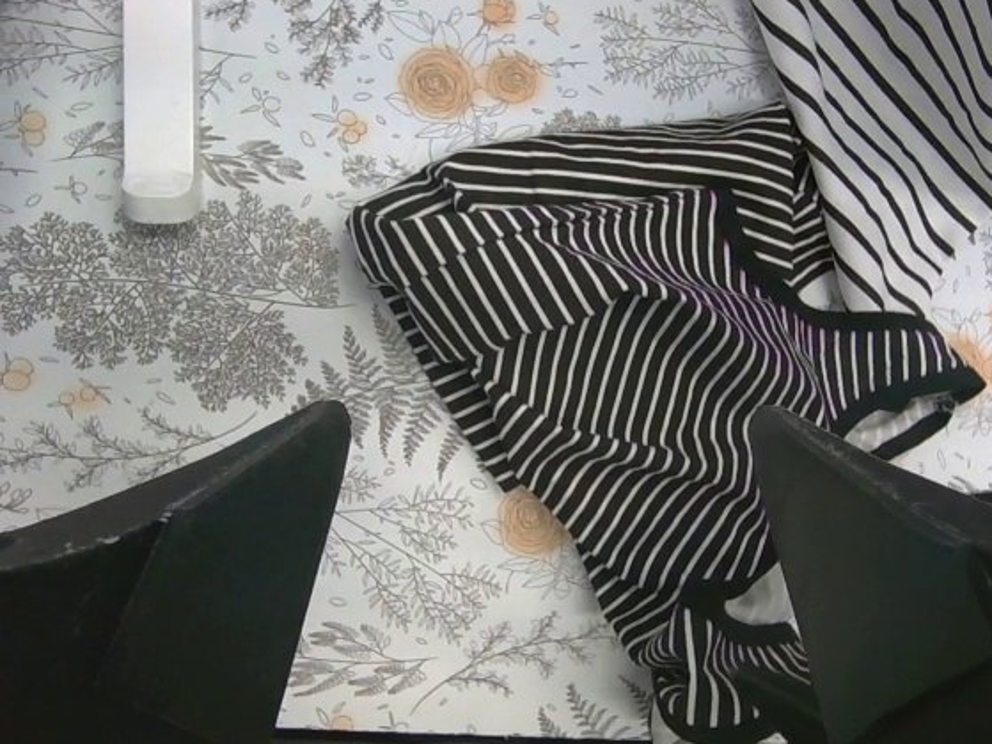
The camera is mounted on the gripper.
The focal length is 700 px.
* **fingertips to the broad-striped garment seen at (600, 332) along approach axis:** 13 centimeters
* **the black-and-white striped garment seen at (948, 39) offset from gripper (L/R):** right by 21 centimeters
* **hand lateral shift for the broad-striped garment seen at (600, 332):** right by 2 centimeters
